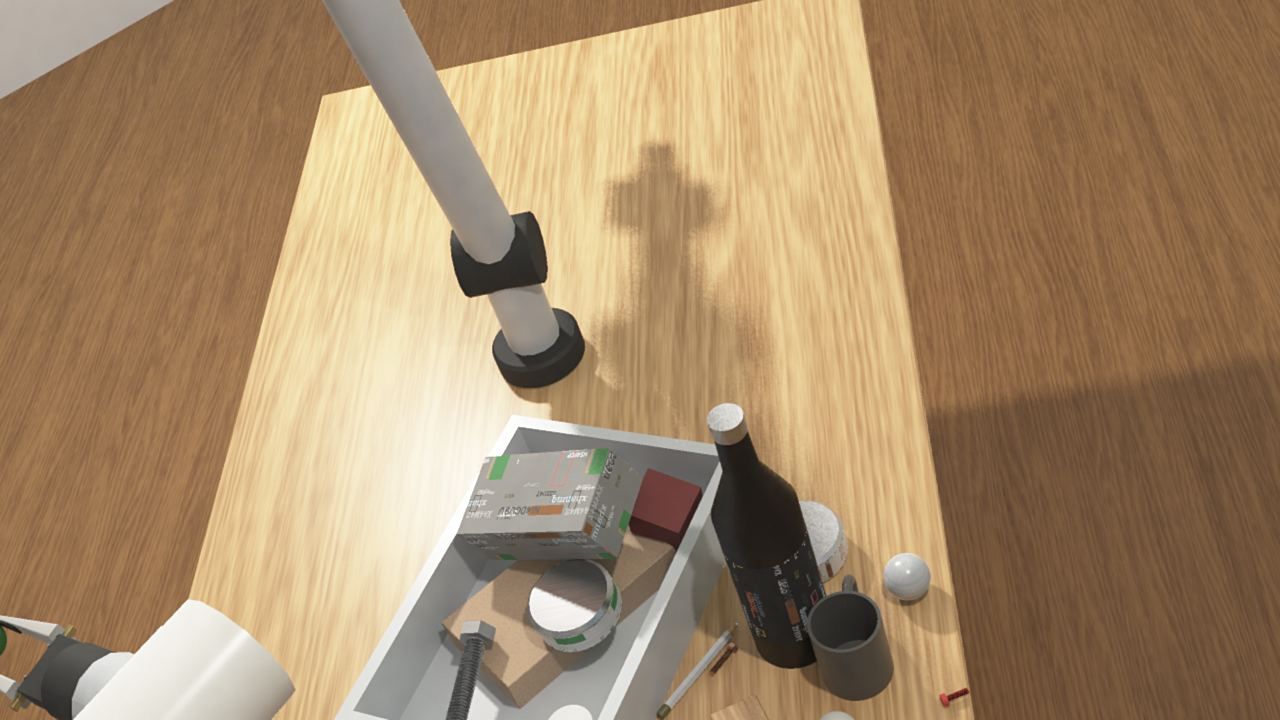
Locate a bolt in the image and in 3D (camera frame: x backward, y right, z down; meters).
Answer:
[953,696], at (-1.387, 0.272, 0.292)

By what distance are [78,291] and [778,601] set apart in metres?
2.58

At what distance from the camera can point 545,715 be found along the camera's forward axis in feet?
4.88

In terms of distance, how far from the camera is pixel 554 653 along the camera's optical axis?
4.912 ft

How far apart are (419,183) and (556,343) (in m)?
0.46

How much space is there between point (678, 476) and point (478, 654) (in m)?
0.28

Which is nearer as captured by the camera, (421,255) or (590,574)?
(590,574)

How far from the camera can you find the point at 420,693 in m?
1.54

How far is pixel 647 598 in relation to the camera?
155.2 cm

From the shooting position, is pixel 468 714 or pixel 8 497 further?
pixel 8 497

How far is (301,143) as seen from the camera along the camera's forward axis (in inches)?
147.16

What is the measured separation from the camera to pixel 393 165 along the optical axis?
2205mm

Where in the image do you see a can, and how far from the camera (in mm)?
[574, 605], 1474 mm

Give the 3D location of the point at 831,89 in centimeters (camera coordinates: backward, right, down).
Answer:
(-206.9, 24.8, -35.0)

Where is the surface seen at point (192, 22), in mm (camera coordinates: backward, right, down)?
(-4309, -1207, -910)

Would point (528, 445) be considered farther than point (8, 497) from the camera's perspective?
No

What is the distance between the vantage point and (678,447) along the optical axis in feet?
5.20

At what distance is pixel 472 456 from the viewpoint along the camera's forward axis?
1761mm

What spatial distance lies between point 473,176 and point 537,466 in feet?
0.99
